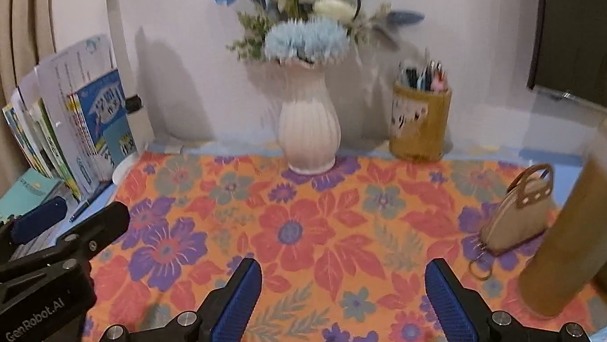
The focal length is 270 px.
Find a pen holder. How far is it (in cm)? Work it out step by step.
Pixel: (421, 125)
Edges: (391, 119), (446, 127)
Size in the image = sqrt((446 - 391)^2 + (127 - 119)^2) = 56 px
Physical size ≈ 8.6 cm
Distance from the camera = focal length * physical size / size in the image = 270 * 8.6 / 56 = 41.5 cm
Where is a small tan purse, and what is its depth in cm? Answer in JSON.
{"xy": [523, 218], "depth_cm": 25.5}
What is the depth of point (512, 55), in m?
0.377
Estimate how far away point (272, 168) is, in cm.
41.3
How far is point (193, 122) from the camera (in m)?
0.486
